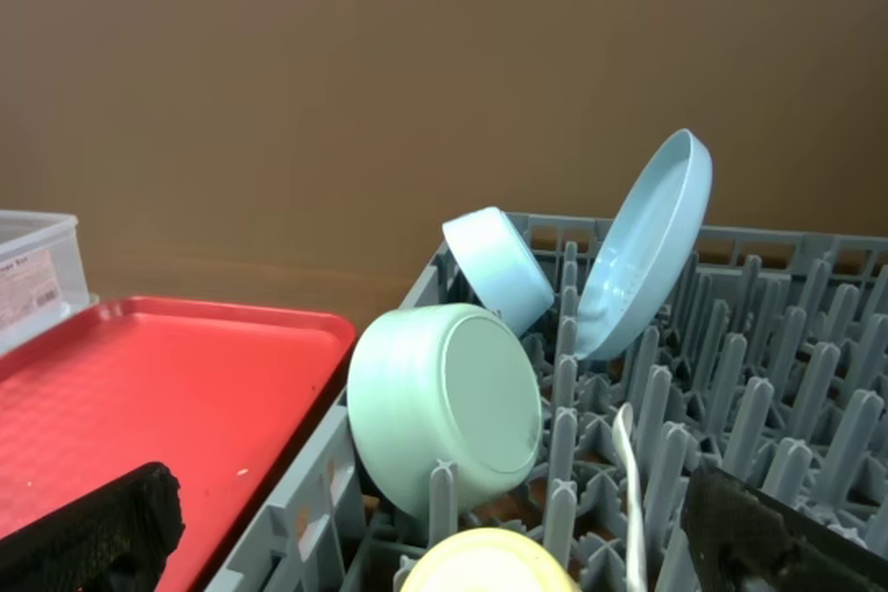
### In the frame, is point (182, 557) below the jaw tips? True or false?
True.

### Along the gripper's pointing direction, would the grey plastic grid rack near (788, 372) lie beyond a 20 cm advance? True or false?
True.

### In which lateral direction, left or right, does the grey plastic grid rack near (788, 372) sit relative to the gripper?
right

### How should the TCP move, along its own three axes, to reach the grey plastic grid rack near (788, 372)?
Right: 26.4 cm, down: 14.4 cm, forward: 26.3 cm.

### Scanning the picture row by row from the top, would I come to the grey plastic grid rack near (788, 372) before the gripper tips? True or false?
True.

